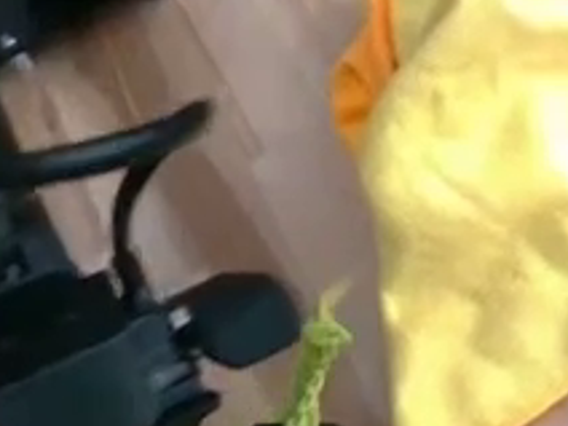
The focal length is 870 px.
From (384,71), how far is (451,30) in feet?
0.317

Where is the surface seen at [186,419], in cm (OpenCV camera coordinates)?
(-3.4, 7.1, 29.3)

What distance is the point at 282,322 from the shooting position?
301 mm

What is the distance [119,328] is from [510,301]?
19.8 cm

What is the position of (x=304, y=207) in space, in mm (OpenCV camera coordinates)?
(10, -2, 453)

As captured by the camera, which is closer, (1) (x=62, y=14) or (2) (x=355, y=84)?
(2) (x=355, y=84)

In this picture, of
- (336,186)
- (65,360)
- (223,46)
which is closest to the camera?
(65,360)

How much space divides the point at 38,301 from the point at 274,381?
170 mm

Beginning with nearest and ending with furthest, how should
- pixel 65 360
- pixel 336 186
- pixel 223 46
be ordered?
pixel 65 360
pixel 336 186
pixel 223 46

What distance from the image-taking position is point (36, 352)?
0.803 ft

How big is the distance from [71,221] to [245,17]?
0.524ft

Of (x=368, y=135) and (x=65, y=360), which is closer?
(x=65, y=360)

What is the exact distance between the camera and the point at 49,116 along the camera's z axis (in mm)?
531

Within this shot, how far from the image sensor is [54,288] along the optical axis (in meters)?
0.263

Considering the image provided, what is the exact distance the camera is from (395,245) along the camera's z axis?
37.8cm

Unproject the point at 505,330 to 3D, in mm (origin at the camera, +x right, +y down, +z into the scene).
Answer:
(96, 52, 384)

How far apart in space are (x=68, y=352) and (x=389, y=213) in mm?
167

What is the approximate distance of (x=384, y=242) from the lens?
1.248ft

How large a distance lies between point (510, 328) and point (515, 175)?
0.220 ft

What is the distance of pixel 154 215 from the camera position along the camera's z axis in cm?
47.3

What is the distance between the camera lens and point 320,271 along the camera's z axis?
0.431 meters

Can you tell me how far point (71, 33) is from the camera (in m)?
0.562

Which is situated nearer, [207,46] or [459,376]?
[459,376]
